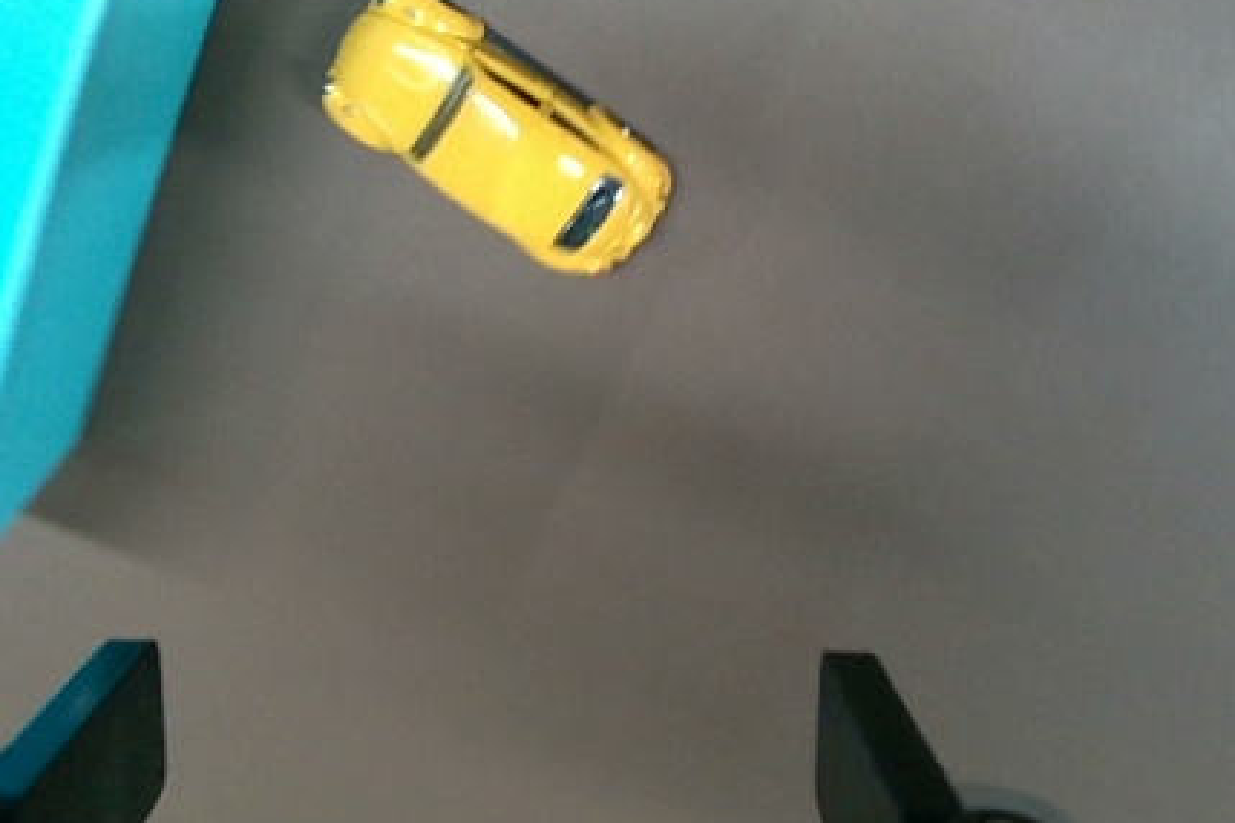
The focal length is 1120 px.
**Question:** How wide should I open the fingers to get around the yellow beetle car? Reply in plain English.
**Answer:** 46 millimetres wide.

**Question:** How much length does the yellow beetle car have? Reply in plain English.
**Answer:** Looks like 104 millimetres.

